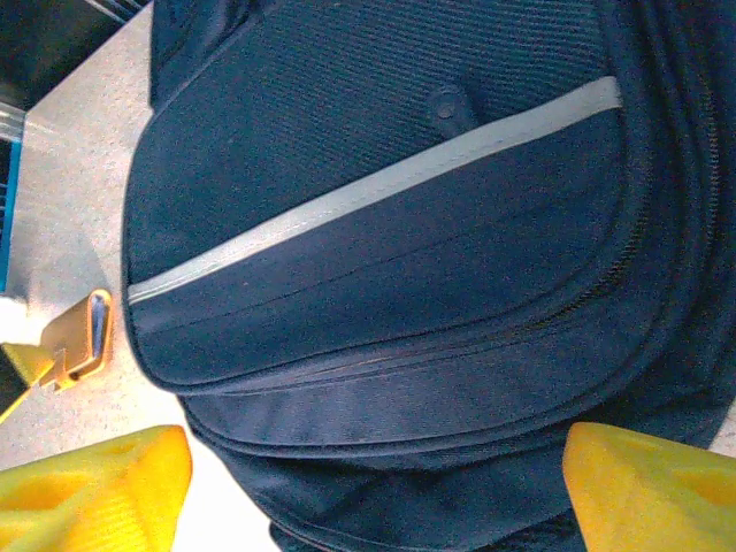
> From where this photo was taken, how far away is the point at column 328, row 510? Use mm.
roughly 187 millimeters
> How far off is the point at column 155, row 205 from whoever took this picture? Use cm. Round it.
roughly 23 centimeters
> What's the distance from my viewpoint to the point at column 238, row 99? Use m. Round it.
roughly 0.21 meters
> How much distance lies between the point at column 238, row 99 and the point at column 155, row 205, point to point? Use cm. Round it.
roughly 7 centimeters
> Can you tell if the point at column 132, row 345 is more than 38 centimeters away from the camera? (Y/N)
N
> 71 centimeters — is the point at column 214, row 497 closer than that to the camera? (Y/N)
Y
